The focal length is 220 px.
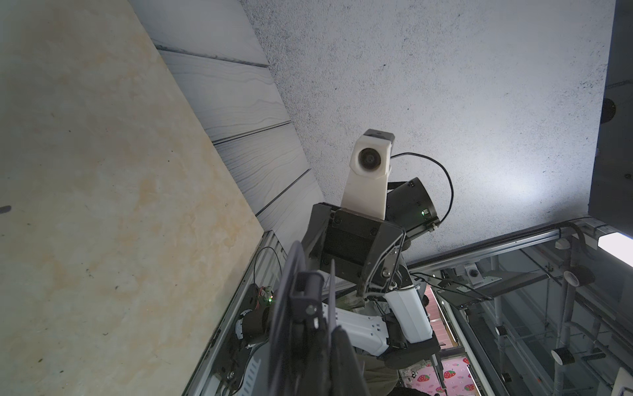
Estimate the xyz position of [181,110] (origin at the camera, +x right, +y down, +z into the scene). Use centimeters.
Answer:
(-33.1, -21.6, 51.2)

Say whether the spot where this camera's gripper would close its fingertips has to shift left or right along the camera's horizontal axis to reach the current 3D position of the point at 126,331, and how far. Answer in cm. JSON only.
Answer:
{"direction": "left", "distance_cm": 26.1}

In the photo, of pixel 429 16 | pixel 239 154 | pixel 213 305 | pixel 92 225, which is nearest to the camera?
pixel 92 225

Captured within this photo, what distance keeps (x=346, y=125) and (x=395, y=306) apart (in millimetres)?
416

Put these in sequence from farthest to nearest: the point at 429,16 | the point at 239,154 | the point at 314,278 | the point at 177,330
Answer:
the point at 239,154 → the point at 429,16 → the point at 177,330 → the point at 314,278

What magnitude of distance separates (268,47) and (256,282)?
0.54m

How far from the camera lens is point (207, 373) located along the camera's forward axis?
374 millimetres

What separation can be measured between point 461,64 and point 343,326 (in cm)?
59.8

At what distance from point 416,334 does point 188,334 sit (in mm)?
420

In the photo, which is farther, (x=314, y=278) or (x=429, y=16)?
(x=429, y=16)

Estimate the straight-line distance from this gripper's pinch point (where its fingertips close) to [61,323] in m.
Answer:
0.32

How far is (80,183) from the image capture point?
29.0cm

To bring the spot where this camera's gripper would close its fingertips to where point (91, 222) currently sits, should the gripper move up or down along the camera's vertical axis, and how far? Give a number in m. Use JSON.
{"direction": "up", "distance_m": 0.036}

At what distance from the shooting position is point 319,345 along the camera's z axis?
0.08m

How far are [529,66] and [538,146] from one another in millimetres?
184

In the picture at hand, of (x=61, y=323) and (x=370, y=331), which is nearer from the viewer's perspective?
(x=61, y=323)

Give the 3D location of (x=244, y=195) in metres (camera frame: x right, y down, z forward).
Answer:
(-0.250, -0.043, 0.691)

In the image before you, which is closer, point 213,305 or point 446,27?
point 213,305

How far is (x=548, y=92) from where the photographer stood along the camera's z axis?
1.656ft

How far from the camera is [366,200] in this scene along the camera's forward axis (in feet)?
0.77

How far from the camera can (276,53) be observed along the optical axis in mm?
524

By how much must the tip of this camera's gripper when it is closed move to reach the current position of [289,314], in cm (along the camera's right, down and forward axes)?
(-1.5, -0.8, 0.1)

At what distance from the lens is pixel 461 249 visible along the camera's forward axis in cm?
69.4

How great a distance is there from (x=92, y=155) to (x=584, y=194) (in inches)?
42.52

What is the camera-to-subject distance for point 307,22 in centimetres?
49.2

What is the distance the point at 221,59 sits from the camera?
53.2 centimetres

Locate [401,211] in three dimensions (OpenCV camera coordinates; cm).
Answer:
(9.9, 0.1, 28.4)
